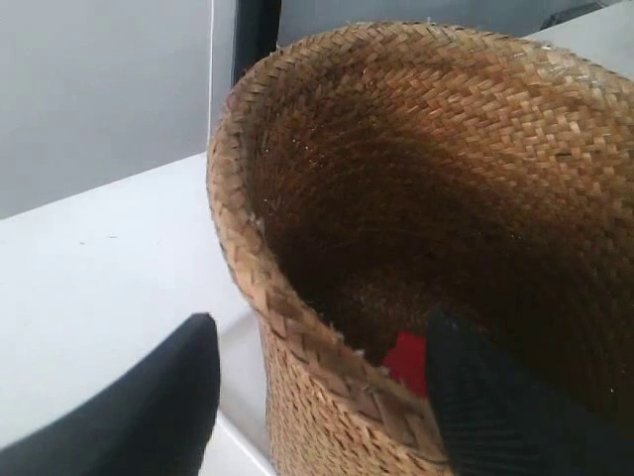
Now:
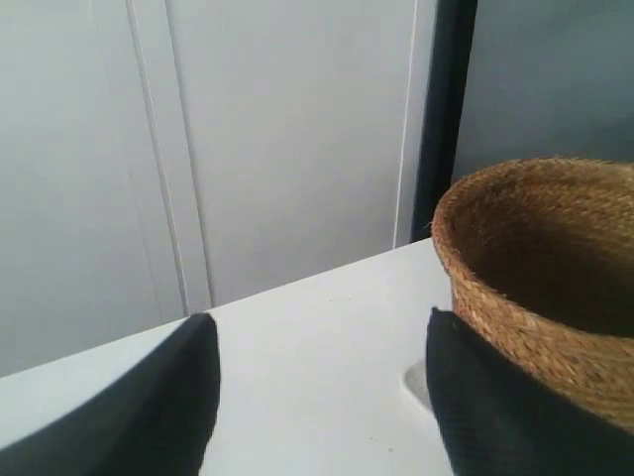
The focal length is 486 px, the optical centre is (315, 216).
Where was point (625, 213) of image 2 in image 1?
[515, 120]
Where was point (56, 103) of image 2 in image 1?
out of view
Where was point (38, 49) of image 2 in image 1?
out of view
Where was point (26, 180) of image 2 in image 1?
out of view
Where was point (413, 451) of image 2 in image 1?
out of view
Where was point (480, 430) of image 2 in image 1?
on the gripper
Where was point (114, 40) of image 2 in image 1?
out of view
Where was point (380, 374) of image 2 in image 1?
hidden
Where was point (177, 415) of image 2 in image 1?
on the gripper
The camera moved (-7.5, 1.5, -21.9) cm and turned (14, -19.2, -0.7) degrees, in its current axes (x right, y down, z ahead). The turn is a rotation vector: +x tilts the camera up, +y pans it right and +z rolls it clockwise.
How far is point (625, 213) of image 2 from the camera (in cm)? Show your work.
Same point in image 1: (515, 120)
Lens distortion: small
With the camera's turn undone = (515, 120) rotated by (-14, 19.2, 0.7) degrees = (740, 237)
Disparity in x = 740 - 625 = 115 px
Pixels from centre = 740 - 315 = 425 px
Depth = (focal length * move right - pixels from centre * move ahead) / disparity = (486 * (-7.5) - 425 * (-21.9)) / 115 = (-3645 - (-9307.5)) / 115 = 5662.5 / 115 = 49.2 cm
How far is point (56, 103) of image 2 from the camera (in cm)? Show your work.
Same point in image 1: out of view, so can't triangulate
Depth by eye: about 61.9 cm
